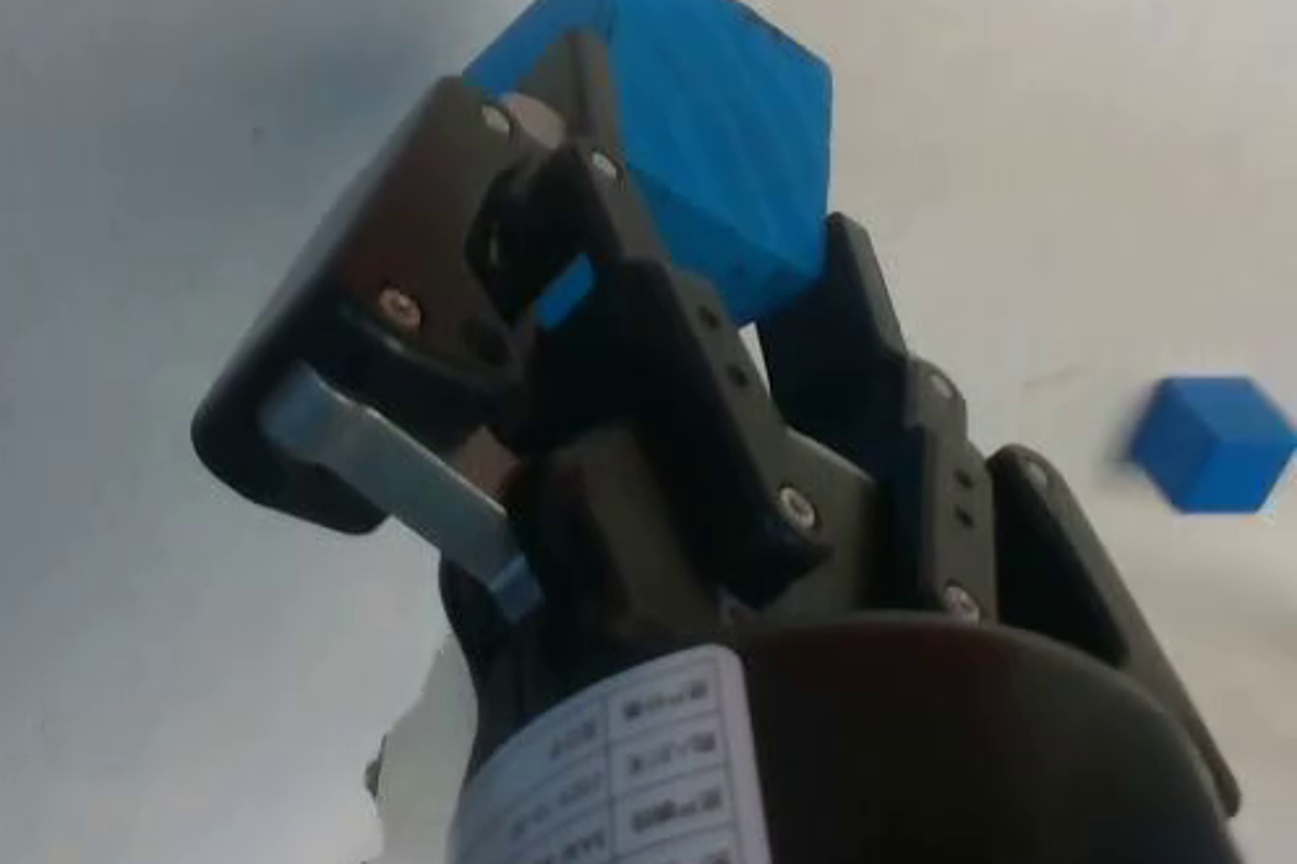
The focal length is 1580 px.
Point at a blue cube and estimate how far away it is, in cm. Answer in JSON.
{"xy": [1212, 442], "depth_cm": 44.8}
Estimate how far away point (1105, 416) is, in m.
0.47
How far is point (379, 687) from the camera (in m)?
0.51
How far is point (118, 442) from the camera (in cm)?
43.2
